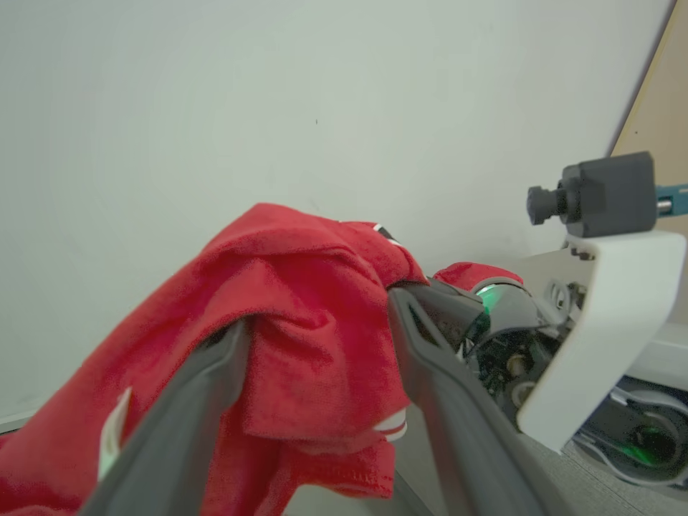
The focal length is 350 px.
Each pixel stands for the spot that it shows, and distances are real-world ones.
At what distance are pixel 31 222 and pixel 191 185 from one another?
23.7 centimetres

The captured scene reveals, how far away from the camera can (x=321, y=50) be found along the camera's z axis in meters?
0.628

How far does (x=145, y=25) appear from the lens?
45.8 cm

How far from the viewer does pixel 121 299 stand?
570 millimetres

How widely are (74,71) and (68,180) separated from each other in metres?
0.147

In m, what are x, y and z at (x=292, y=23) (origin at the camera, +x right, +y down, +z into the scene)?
(-0.086, -0.389, 0.580)

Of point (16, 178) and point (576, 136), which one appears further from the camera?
point (576, 136)

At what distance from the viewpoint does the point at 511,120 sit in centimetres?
103.3

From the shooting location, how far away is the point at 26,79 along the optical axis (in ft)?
1.309

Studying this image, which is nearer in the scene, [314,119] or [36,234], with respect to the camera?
[36,234]

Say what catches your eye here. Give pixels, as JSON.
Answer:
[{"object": "clothing", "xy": [297, 323]}]

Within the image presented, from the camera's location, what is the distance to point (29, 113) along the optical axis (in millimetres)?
411

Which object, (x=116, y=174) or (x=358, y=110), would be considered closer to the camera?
(x=116, y=174)

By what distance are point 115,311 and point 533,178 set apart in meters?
1.302

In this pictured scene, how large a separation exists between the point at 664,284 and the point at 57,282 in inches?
26.54

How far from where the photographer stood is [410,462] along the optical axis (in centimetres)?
50.0

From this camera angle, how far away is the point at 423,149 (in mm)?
877

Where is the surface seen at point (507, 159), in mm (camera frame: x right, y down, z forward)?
(492, -297, 1107)
